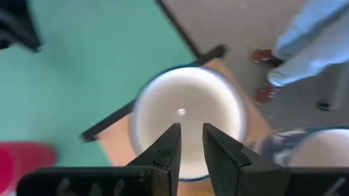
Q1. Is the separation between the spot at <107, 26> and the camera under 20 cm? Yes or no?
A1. no

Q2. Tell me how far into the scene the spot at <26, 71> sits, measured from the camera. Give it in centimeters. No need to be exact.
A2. about 41 cm

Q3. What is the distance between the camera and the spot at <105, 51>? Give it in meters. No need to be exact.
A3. about 0.41 m

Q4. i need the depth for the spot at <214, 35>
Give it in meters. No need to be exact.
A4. about 1.30 m

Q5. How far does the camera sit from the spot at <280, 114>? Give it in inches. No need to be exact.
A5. about 47 in

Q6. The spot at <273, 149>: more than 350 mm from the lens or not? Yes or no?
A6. no

